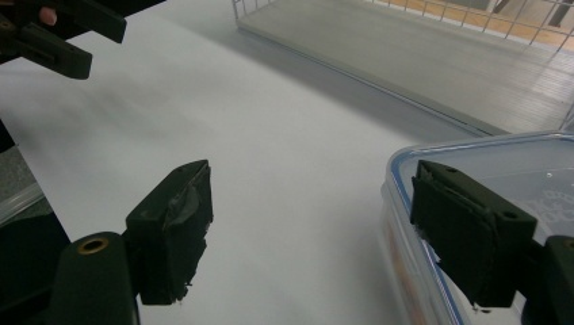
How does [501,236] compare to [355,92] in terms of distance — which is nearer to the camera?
[501,236]

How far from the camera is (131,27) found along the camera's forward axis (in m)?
0.449

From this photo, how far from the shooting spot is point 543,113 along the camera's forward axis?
0.278 meters

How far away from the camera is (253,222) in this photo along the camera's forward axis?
23.2cm

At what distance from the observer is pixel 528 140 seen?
24.7 centimetres

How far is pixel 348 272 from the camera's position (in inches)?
7.99

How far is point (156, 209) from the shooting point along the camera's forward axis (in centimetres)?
6.9

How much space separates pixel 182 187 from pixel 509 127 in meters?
0.302

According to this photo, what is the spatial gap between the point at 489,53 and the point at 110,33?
402 mm

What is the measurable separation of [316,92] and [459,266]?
0.890ft

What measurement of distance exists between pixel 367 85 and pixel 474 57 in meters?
0.131

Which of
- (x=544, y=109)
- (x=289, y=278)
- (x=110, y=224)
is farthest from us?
(x=544, y=109)

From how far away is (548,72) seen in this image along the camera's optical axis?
31.2 centimetres

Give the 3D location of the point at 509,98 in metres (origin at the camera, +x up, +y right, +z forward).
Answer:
(0.064, 0.223, 0.291)

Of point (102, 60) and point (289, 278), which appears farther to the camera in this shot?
point (102, 60)

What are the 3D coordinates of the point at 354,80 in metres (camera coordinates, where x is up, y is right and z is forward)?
(0.093, 0.077, 0.335)

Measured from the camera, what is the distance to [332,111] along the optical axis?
0.305 metres

